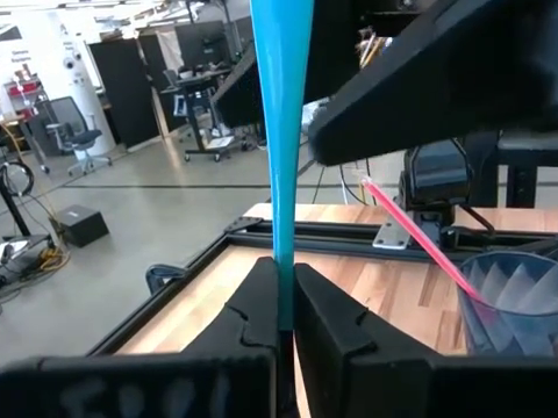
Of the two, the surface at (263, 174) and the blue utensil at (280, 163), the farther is the surface at (263, 174).
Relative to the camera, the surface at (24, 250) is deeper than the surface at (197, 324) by 215.6 cm.
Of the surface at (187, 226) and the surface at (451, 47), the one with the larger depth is the surface at (187, 226).
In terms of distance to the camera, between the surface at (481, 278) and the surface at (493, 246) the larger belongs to the surface at (493, 246).
